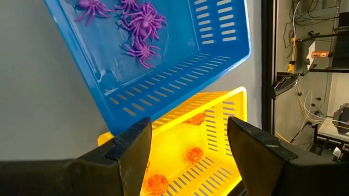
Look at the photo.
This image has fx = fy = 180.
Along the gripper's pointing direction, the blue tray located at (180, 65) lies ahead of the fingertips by 0.084 m.
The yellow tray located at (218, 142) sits 0.224 m from the camera.
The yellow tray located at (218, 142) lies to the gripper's right.
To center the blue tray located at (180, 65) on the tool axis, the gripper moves 0.003 m to the left and 0.023 m up.
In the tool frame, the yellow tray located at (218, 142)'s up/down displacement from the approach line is 0.077 m down.
